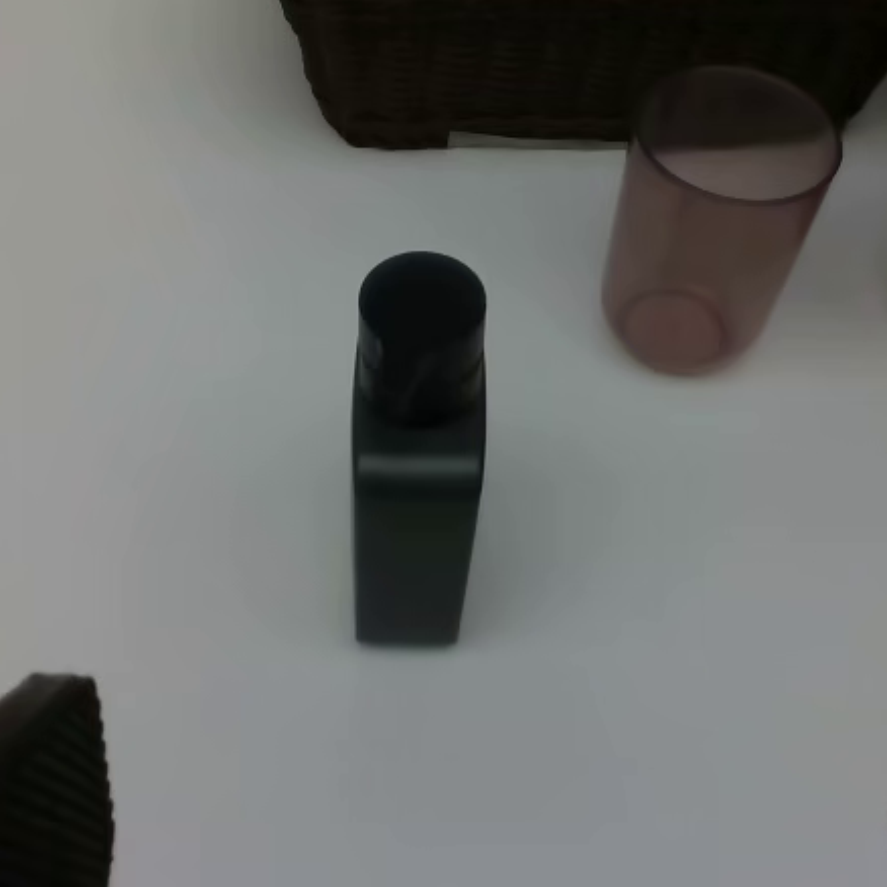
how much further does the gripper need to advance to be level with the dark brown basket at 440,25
Around 38.3 cm to go.

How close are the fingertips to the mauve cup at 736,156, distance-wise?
Roughly 32.5 cm.

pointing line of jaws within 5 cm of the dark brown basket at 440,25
Yes

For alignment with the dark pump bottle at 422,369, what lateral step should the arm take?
Looks like 1.4 cm to the left.

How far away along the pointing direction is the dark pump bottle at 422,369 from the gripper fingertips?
I'd say 15.8 cm.

